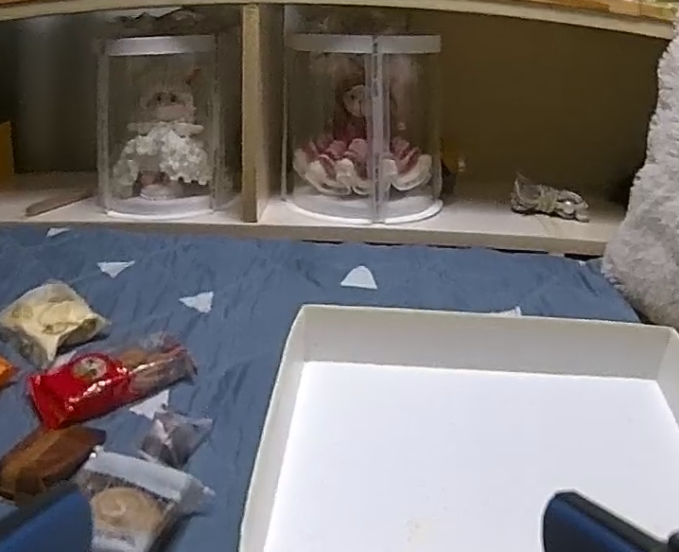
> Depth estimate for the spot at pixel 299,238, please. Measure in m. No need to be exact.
0.80 metres
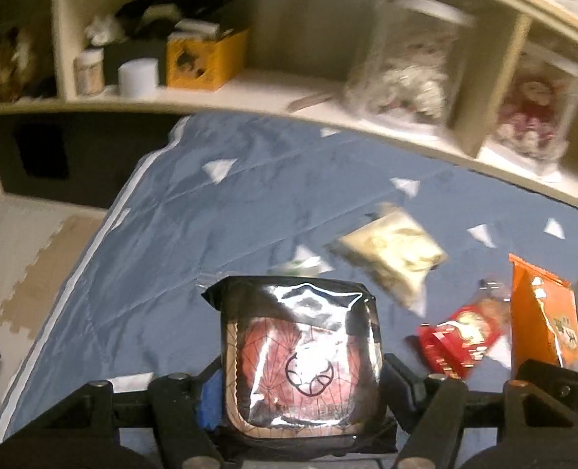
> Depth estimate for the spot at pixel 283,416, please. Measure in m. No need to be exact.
0.11 metres
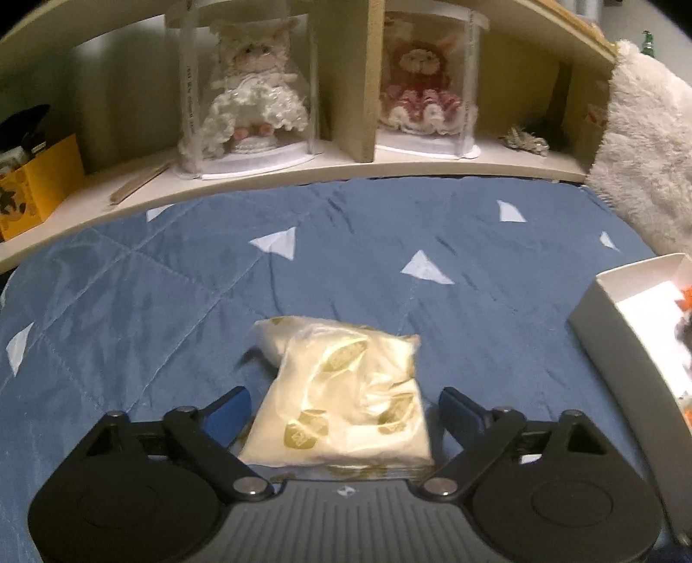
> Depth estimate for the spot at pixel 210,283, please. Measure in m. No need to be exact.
0.20 metres
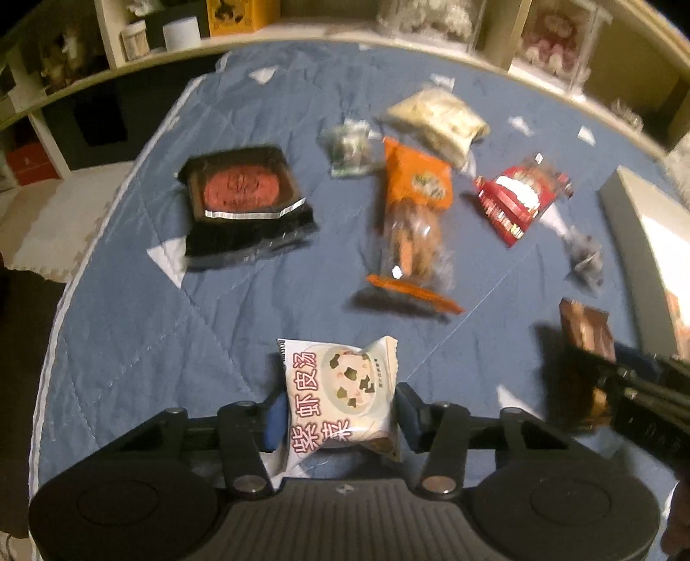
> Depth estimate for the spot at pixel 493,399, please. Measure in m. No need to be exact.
0.18 metres
